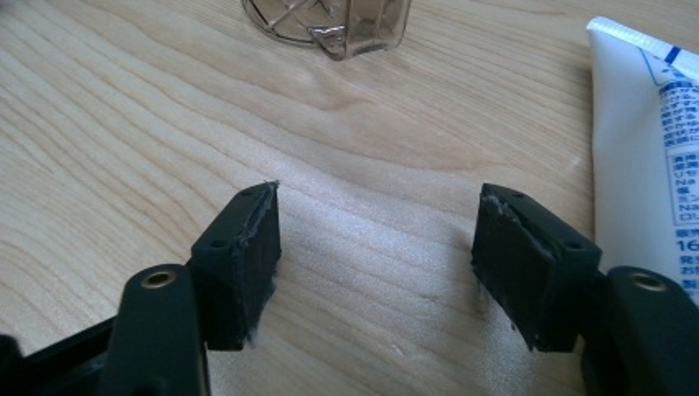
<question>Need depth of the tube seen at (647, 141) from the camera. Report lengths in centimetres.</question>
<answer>The depth is 9.6 cm.</answer>
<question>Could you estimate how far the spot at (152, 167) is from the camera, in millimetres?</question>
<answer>121 mm from the camera.</answer>
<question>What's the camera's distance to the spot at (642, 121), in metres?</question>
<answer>It's about 0.101 m away.</answer>
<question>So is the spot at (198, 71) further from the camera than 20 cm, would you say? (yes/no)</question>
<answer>No</answer>
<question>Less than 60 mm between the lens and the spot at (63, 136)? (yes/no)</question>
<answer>No</answer>
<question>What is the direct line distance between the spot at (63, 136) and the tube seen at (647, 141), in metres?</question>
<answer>Approximately 0.185 m.</answer>
